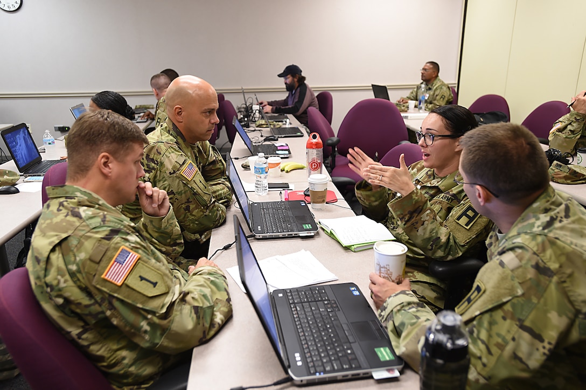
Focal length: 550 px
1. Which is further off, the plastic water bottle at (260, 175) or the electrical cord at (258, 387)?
the plastic water bottle
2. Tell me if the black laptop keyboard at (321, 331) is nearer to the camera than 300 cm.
yes
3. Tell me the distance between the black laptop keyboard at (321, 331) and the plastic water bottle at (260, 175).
113 cm
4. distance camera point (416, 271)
191 cm
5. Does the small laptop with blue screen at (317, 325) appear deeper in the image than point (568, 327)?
yes
